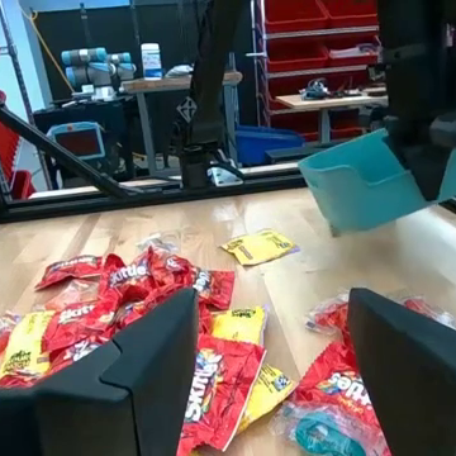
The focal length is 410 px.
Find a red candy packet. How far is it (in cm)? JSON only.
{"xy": [84, 266], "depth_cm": 50.7}
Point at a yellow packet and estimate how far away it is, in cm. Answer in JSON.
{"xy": [264, 246], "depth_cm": 53.3}
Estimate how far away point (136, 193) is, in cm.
73.8
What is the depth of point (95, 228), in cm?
66.0
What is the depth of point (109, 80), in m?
2.577
